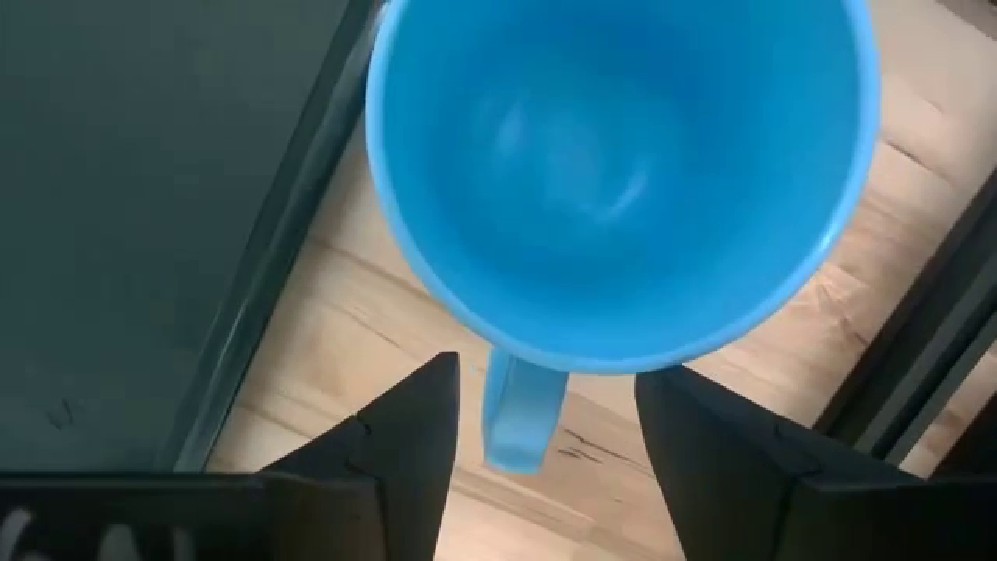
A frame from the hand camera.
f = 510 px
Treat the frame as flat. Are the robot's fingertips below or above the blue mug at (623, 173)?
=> below
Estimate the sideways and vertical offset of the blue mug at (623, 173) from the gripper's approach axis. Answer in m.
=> 0.024 m right and 0.035 m up
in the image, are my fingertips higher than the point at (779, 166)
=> no
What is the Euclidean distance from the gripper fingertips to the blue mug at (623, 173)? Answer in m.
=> 0.065 m
